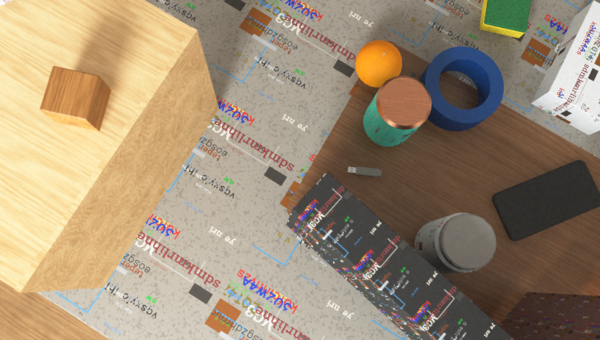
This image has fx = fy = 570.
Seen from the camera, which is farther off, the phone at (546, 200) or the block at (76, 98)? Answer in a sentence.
That's the phone.

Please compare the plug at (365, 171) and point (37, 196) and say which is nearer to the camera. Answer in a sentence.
Point (37, 196) is nearer.

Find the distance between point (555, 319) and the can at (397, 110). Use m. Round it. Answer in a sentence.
They're about 0.32 m apart.

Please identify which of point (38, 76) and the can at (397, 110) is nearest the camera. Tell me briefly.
Point (38, 76), I think.

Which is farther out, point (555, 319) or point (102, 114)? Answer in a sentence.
Point (555, 319) is the farther one.

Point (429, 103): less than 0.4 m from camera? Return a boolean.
False

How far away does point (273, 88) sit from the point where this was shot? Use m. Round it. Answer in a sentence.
It's roughly 0.86 m from the lens.

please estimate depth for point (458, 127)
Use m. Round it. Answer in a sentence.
Its depth is about 0.84 m.

